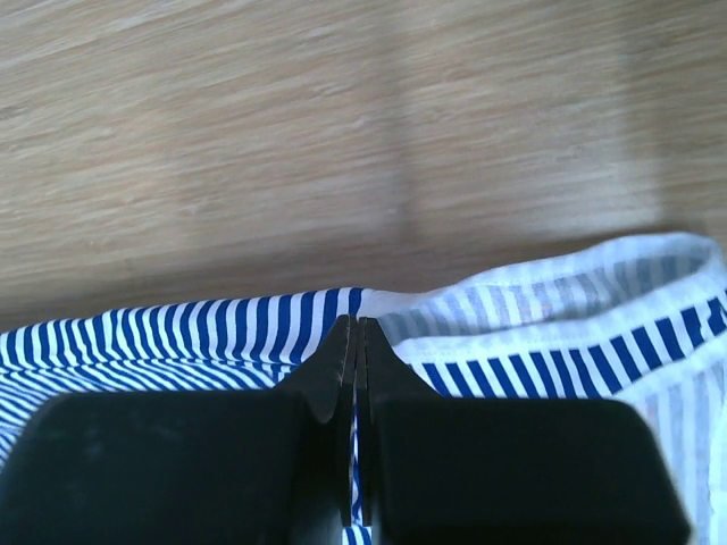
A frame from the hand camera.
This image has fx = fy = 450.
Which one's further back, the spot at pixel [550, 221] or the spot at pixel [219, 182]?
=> The spot at pixel [219, 182]
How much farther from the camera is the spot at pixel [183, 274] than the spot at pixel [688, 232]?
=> 6.0 cm
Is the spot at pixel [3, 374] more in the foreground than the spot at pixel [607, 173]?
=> No
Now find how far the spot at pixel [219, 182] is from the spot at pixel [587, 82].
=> 16.7 cm
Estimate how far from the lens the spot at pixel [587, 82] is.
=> 17.1 cm
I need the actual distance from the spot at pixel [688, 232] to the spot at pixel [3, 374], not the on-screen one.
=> 36.1 cm
